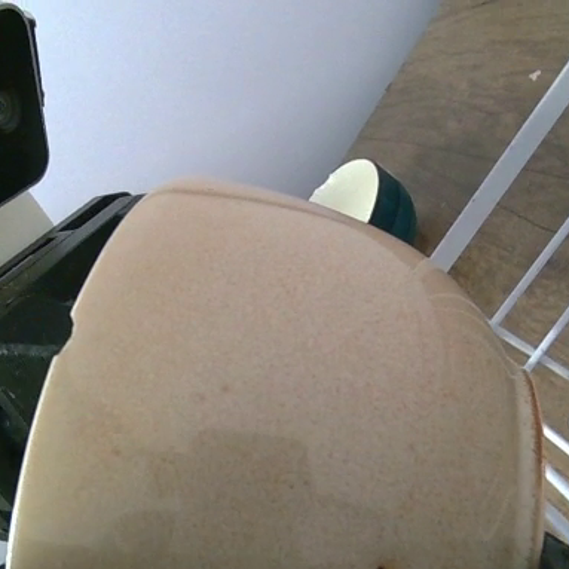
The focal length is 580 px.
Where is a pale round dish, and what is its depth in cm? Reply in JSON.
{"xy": [280, 505], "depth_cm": 6.8}
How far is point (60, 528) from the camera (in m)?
0.07
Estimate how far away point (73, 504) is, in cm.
6.5
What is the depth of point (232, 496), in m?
0.07
